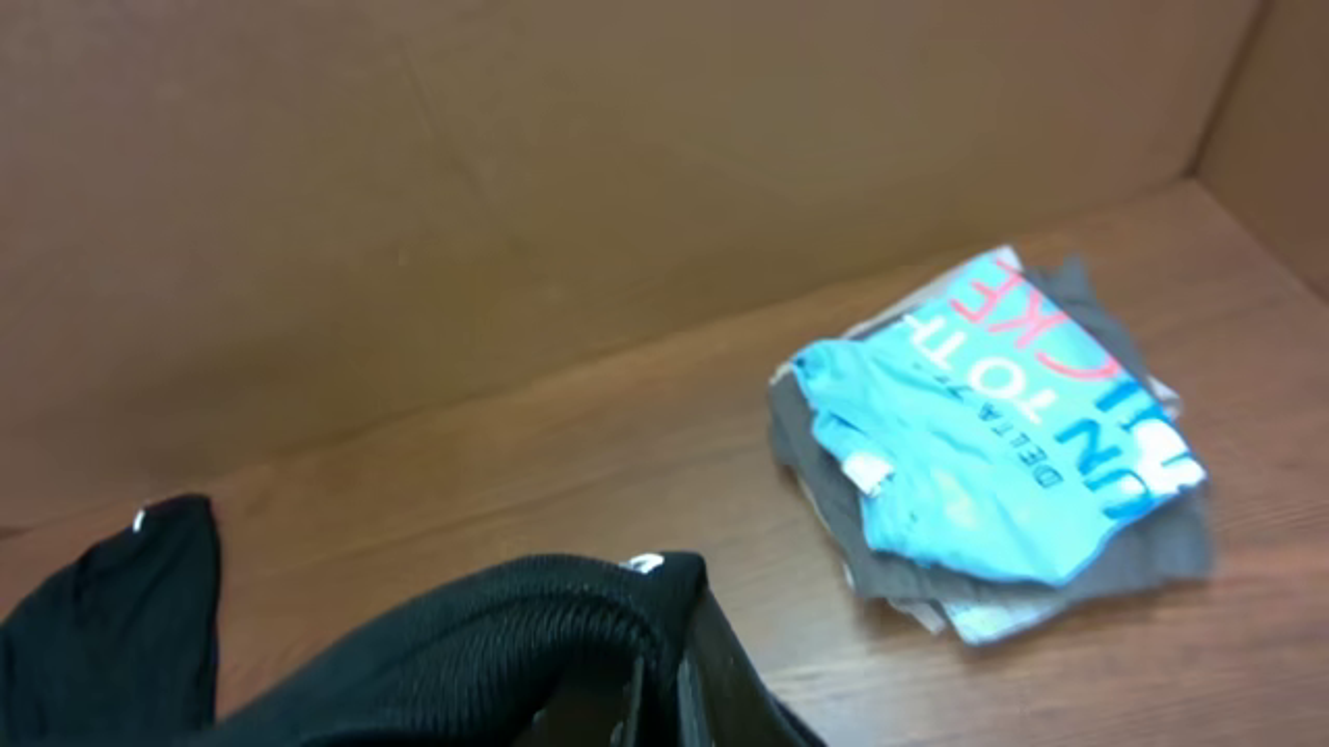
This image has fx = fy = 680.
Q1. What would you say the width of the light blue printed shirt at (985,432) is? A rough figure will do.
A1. About 209 mm across.

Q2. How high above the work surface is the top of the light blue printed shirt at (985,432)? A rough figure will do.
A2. Its top is 133 mm up.

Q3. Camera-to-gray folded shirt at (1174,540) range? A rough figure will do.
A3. About 465 mm from the camera.

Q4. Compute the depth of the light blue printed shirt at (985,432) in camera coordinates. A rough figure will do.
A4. Looks like 483 mm.

